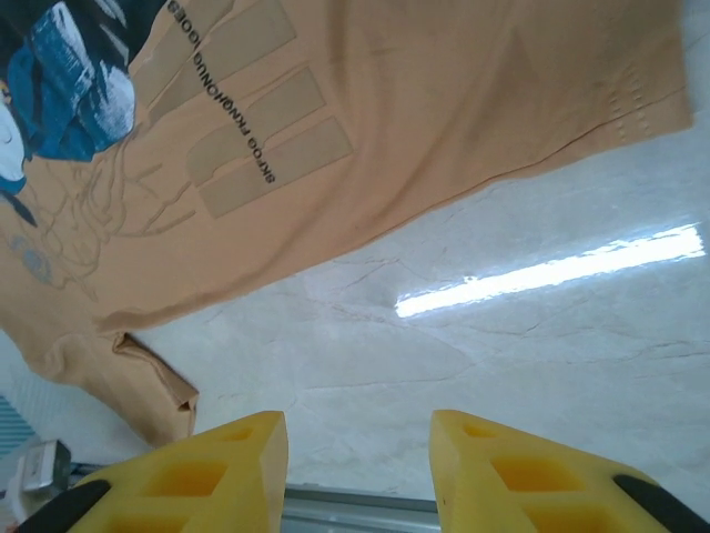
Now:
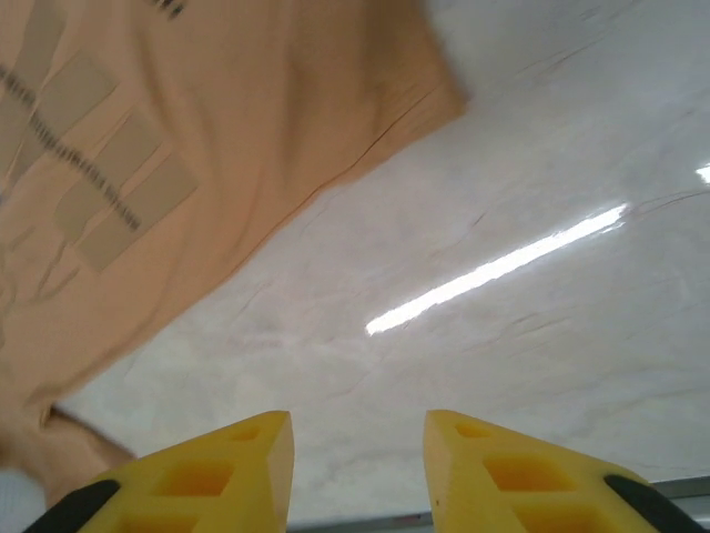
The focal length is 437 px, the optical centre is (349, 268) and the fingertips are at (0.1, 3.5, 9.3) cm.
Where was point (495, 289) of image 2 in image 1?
[648, 309]
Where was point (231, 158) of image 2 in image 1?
[399, 130]
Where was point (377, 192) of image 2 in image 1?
[552, 191]
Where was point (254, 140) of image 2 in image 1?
[433, 117]
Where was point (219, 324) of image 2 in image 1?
[328, 290]
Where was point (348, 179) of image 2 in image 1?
[529, 173]
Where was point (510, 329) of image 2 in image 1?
[650, 351]
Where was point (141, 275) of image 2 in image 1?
[260, 229]
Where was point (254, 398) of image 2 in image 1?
[341, 367]
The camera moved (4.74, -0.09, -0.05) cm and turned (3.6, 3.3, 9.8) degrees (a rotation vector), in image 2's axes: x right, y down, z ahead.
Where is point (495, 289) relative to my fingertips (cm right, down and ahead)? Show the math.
Same point in image 1: (648, 309)
Lens distortion: small
Corrected for the turn = (648, 309) rotated by (-3.6, -3.3, -9.8) degrees = (618, 287)
Shift in x = 618 − 495 = 123 px
Pixels from centre = 618 − 349 = 269 px
Depth = (focal length × move right − pixels from centre × move ahead) ÷ shift = (437 × 4.74 − 269 × (-0.05)) ÷ 123 = (2071.38 − (-13.45)) ÷ 123 = 2084.83 ÷ 123 = 16.9 cm
Right of the camera = (x − centre x) × depth ÷ focal length = (495 − 349) × 16.9 ÷ 437 = 5.6 cm
Down from the camera = (y − centre y) × depth ÷ focal length = (289 − 268) × 16.9 ÷ 437 = 0.8 cm
Offset = (right, down, depth) − fingertips = (5.6, 0.8, 16.9) − (0.1, 3.5, 9.3) = (5.5, -2.7, 7.6) cm
Would the fingertips close on that exact spot? no
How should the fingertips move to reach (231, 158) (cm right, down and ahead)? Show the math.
Same point in image 1: (399, 130)
Lens distortion: small
Corrected for the turn = (399, 130) rotated by (-3.6, -3.3, -9.8) degrees = (352, 156)
Shift in x = 352 − 231 = 121 px
Pixels from centre = 352 − 349 = 3 px
Depth = (focal length × move right − pixels from centre × move ahead) ÷ shift = (437 × 4.74 − 3 × (-0.05)) ÷ 121 = (2071.38 − (-0.15)) ÷ 121 = 2071.53 ÷ 121 = 17.1 cm
Right of the camera = (x − centre x) × depth ÷ focal length = (231 − 349) × 17.1 ÷ 437 = -4.6 cm
Down from the camera = (y − centre y) × depth ÷ focal length = (158 − 268) × 17.1 ÷ 437 = -4.3 cm
Offset = (right, down, depth) − fingertips = (-4.6, -4.3, 17.1) − (0.1, 3.5, 9.3) = (-4.7, -7.8, 7.8) cm
Would the fingertips close on that exact spot? no
